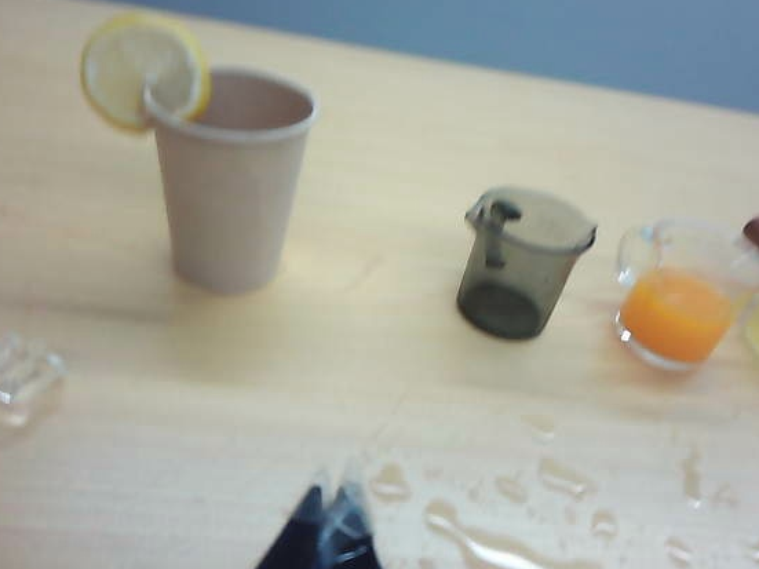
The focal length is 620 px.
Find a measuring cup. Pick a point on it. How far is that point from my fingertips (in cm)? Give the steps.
Where the fingertips would meet: pixel (327, 512), depth ~ 9.5 cm
Measuring cup: pixel (507, 247), depth ~ 29.0 cm
Forward = object depth - fingertip depth = 29.0 - 9.5 = 19.5 cm
Right of the fingertips ~ 6.4 cm
Down from the fingertips ~ -4.5 cm
Straight-line distance = sqrt(forward**2 + right**2 + down**2) = sqrt(19.5**2 + 6.4**2 + (-4.5)**2) = 21.0 cm
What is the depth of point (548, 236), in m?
0.326
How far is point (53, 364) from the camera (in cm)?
25.4
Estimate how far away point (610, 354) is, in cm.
32.7
